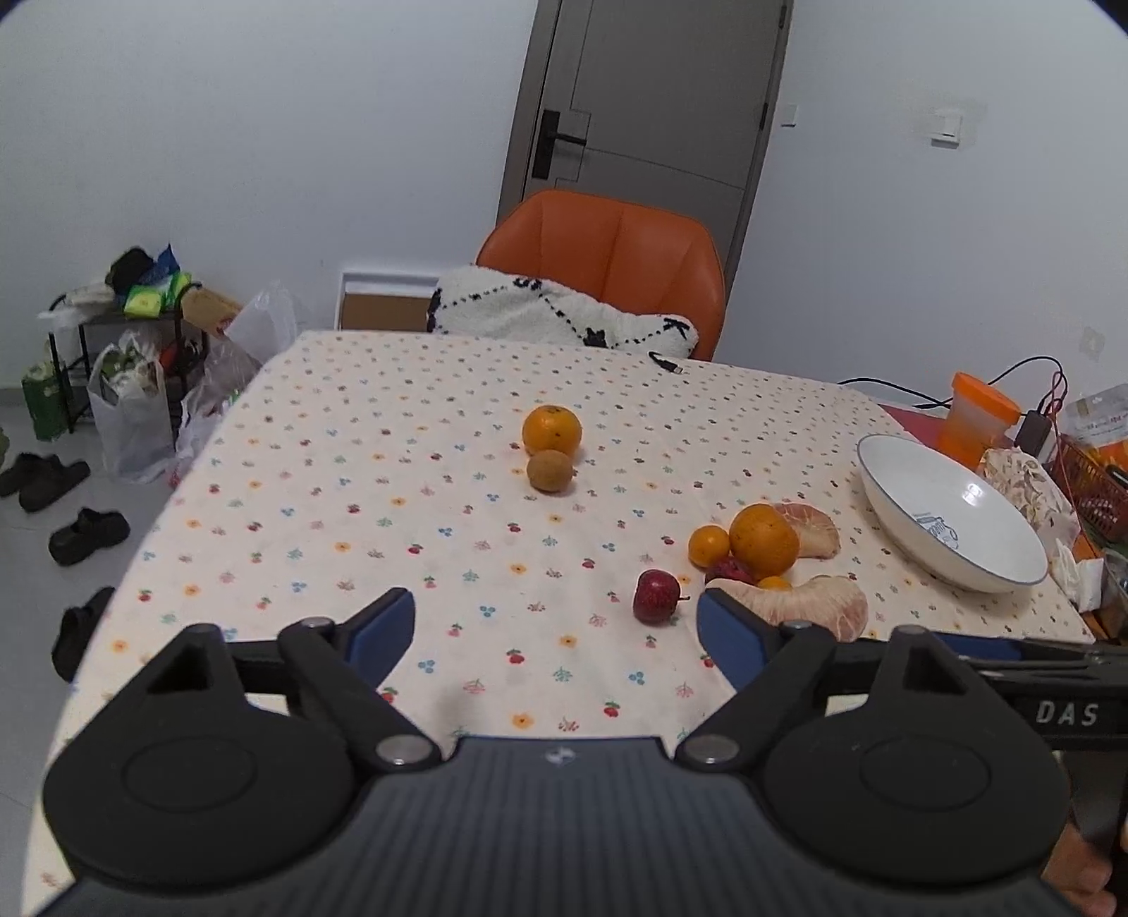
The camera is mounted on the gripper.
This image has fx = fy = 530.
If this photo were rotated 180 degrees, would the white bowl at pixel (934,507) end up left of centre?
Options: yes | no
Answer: yes
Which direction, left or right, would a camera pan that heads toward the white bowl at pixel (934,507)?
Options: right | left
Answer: right
